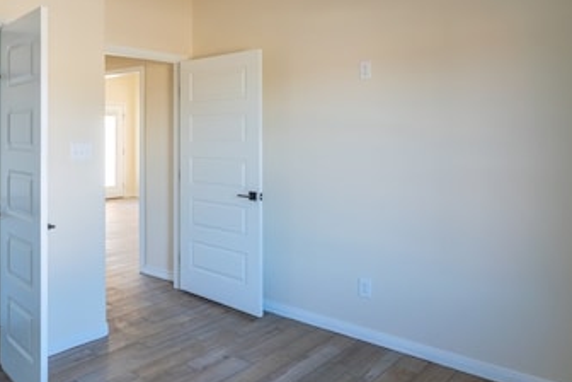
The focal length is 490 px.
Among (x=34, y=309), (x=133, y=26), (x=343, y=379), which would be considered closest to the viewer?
(x=34, y=309)

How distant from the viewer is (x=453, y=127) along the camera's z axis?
10.6 feet

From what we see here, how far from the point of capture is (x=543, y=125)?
297 cm

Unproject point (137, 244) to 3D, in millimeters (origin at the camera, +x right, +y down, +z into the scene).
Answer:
(-1938, 682, 6201)

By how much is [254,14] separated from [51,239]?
7.84 ft

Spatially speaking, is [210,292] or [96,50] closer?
[96,50]

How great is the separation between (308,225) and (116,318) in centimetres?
167

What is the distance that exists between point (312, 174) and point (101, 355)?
195 cm

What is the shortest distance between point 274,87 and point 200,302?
6.29 feet

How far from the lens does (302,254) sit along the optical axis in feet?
13.0

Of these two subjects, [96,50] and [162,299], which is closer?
[96,50]

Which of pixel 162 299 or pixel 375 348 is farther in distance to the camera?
pixel 162 299

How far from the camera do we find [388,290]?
3583mm

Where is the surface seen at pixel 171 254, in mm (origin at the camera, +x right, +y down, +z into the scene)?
(-1139, 611, 4752)

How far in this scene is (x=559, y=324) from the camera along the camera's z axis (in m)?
3.06

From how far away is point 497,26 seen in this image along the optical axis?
3038 mm

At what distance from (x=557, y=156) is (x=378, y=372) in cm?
162

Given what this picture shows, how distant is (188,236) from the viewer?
4.39m

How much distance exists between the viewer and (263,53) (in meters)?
3.96

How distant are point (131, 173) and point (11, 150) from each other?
782 centimetres

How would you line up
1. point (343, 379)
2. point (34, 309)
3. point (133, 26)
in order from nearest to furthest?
1. point (34, 309)
2. point (343, 379)
3. point (133, 26)

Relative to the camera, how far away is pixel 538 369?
124 inches

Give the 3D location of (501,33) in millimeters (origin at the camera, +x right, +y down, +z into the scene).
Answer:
(1231, -936, 3034)
